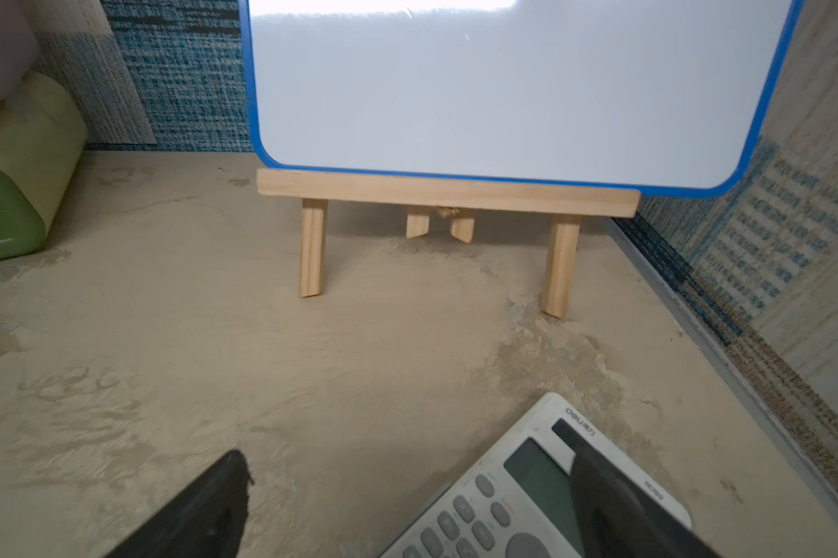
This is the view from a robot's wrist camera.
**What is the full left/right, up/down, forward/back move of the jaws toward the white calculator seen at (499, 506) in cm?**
3.8 to the right, 6.5 down and 3.1 forward

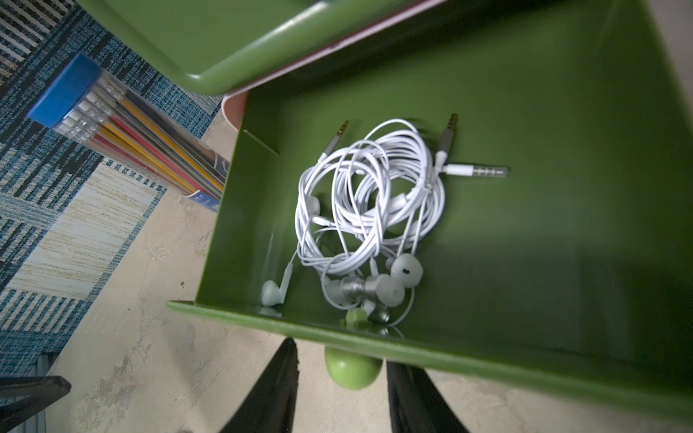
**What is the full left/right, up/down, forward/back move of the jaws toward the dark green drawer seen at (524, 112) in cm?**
8.6 to the right, 7.7 up and 6.3 forward

